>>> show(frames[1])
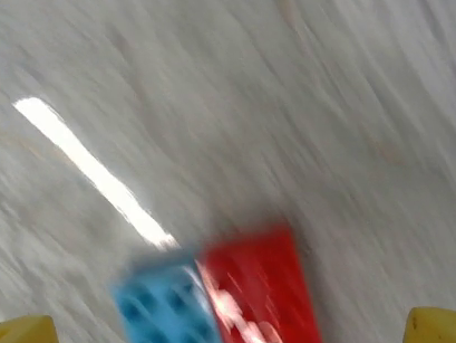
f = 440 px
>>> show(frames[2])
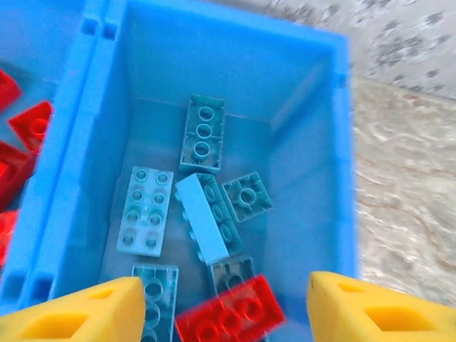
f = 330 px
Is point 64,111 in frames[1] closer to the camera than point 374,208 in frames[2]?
Yes.
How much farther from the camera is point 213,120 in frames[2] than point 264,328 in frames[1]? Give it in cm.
13.7 cm.
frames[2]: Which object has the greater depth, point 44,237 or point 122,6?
Point 122,6.
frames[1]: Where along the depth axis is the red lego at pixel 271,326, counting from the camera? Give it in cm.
Around 14.3 cm.
